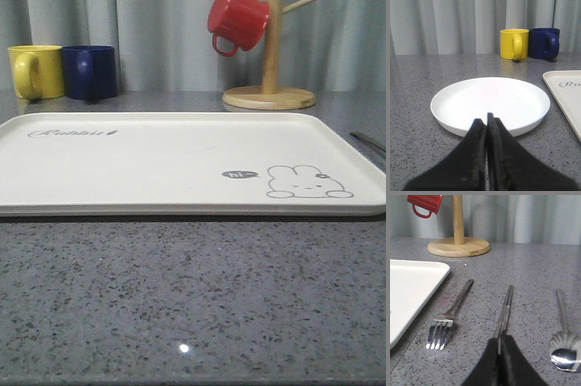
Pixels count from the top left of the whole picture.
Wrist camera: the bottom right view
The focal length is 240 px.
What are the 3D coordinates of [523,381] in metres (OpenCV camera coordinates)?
(0.012, 0.028, 0.076)

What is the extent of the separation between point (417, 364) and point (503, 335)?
0.095 meters

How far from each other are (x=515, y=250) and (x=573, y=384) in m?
0.417

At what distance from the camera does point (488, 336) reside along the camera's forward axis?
27.3cm

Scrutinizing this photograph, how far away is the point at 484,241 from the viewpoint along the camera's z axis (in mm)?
603

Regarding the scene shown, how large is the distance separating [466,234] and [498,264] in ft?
0.722

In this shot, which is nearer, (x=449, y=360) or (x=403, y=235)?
(x=449, y=360)

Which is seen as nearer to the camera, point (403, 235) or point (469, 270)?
point (469, 270)

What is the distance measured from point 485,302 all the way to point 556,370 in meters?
0.149

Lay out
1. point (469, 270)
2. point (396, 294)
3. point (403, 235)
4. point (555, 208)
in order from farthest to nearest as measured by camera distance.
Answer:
point (403, 235) > point (555, 208) > point (469, 270) > point (396, 294)

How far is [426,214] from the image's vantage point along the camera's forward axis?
64.8 cm

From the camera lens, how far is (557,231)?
633 millimetres

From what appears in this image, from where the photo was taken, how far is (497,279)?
16.67 inches

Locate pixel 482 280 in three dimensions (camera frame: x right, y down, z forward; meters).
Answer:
(-0.005, -0.017, 0.416)

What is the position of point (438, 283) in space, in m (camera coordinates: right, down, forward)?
(-0.072, -0.010, 0.376)

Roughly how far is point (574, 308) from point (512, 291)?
97 millimetres

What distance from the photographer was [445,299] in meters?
0.353

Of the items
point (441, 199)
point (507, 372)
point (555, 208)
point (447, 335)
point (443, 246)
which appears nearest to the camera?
point (507, 372)

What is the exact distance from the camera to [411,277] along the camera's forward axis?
42.1cm

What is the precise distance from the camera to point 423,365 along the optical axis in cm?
23.3

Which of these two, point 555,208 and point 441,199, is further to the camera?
point 555,208

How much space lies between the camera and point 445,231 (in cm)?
66.9
